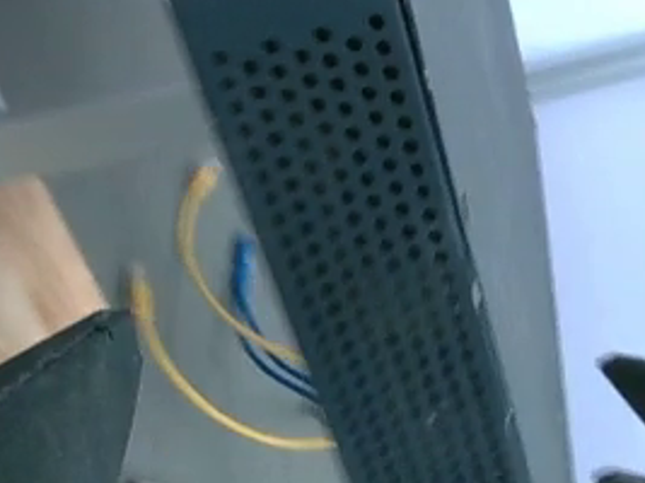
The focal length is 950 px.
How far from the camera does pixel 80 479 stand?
128 mm

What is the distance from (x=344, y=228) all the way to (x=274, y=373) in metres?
0.68

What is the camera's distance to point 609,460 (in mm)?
966

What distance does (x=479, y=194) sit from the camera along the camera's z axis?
0.22 metres

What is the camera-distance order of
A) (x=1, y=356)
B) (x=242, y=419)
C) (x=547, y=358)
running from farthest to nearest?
(x=242, y=419) > (x=1, y=356) > (x=547, y=358)

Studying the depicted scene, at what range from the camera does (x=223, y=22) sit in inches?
6.75

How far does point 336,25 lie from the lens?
0.17 meters

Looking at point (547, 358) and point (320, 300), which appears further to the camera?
point (547, 358)

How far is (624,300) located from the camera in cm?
99.6

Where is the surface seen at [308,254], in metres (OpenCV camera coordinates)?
(-0.003, 0.003, 0.194)

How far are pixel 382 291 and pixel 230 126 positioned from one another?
46mm

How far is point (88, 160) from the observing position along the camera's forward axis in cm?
43.4

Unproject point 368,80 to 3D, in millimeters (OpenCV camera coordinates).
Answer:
(9, -30, 173)

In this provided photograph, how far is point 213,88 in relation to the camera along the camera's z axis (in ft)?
0.58

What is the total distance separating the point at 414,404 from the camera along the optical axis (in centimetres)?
21.0

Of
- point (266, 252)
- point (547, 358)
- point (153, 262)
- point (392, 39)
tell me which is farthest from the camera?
point (153, 262)

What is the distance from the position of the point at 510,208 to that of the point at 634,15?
77.0 cm

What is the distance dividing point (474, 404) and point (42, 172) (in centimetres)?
29.3

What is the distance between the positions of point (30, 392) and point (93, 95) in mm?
593

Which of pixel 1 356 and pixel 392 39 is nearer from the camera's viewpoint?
pixel 392 39

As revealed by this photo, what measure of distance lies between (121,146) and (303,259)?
0.825ft

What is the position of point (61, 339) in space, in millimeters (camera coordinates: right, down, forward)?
(-35, 13, 132)

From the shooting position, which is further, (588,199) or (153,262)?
(588,199)
